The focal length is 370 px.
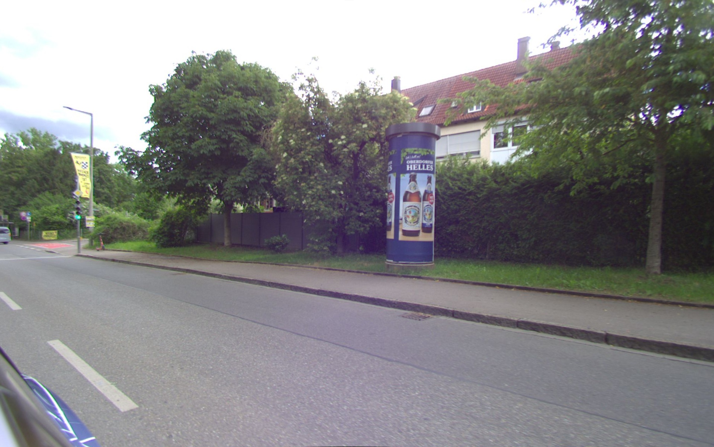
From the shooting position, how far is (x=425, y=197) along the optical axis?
1043 centimetres

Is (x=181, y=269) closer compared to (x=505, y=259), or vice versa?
(x=505, y=259)

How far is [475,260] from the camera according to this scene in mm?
12517

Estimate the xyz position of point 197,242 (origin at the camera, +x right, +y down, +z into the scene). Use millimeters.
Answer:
(-10698, 1365, 25727)

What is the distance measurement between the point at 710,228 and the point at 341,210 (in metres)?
10.9

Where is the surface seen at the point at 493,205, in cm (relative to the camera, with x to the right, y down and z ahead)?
(452, -52, 1179)

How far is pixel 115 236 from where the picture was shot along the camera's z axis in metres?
29.2

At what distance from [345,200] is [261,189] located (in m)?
3.96

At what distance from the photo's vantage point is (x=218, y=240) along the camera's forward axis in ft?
78.2

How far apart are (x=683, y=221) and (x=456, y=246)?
5.93 meters

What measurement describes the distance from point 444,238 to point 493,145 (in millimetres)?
8725

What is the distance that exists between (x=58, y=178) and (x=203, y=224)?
150 ft

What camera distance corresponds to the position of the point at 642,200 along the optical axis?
31.0ft

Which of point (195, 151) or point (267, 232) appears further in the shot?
point (267, 232)

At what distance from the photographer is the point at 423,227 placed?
33.9 ft

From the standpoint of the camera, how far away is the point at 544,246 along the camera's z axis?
11.4 meters

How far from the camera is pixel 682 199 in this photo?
29.1 feet

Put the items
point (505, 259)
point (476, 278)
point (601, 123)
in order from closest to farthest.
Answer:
1. point (601, 123)
2. point (476, 278)
3. point (505, 259)

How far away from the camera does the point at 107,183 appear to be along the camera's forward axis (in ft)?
204

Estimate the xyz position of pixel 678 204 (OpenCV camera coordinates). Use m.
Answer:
(7.75, -0.42, 8.80)

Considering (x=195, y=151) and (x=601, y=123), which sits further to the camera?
(x=195, y=151)

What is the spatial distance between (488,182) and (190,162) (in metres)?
14.9

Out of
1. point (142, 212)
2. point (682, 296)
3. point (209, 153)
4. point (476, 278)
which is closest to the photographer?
point (682, 296)
